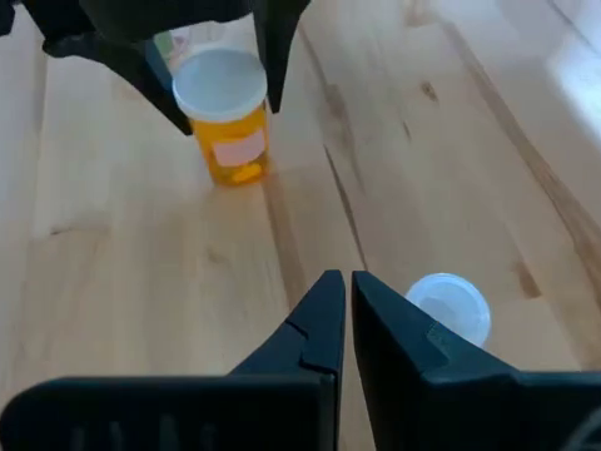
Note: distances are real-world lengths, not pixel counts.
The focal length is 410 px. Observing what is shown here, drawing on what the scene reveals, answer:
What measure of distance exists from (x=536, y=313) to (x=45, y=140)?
0.306 metres

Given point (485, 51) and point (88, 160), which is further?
point (485, 51)

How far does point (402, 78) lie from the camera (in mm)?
284

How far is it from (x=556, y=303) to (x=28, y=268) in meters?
0.279

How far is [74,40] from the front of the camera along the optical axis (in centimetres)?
15.9

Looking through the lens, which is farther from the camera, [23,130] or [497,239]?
[23,130]

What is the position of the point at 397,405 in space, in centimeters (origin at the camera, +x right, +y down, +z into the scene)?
(1.6, 3.0, 6.7)

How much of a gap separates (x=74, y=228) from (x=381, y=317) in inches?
8.33

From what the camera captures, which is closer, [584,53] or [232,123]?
[232,123]

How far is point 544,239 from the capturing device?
8.72 inches

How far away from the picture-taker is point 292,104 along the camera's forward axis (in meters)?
0.275

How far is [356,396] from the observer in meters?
0.187

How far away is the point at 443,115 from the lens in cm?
26.7

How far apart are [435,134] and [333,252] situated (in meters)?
0.108

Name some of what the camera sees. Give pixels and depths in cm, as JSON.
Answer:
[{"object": "small white-capped bottle", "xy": [451, 310], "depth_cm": 14.5}]

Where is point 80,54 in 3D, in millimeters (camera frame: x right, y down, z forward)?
(-88, -68, 165)

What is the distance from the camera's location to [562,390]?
33 mm

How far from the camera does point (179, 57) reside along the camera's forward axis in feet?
0.977
